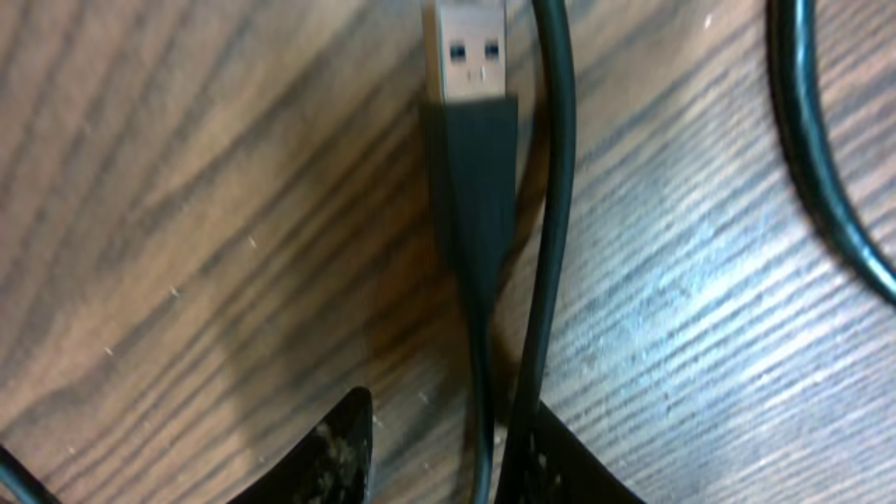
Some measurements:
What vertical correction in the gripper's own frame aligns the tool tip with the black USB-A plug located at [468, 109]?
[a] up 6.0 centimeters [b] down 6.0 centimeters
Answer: a
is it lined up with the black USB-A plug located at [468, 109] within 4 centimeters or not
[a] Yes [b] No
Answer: b
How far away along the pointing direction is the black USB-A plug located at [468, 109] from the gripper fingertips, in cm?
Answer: 0.6 centimeters
